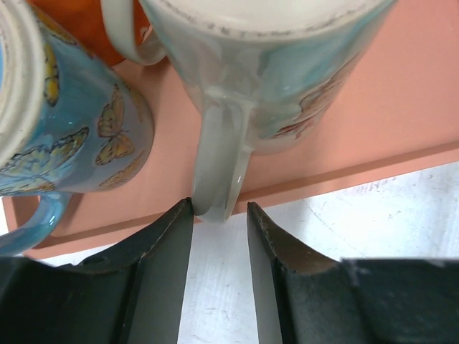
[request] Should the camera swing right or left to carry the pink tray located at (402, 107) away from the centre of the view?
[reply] Left
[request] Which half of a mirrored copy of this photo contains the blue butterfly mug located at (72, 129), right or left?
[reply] Right
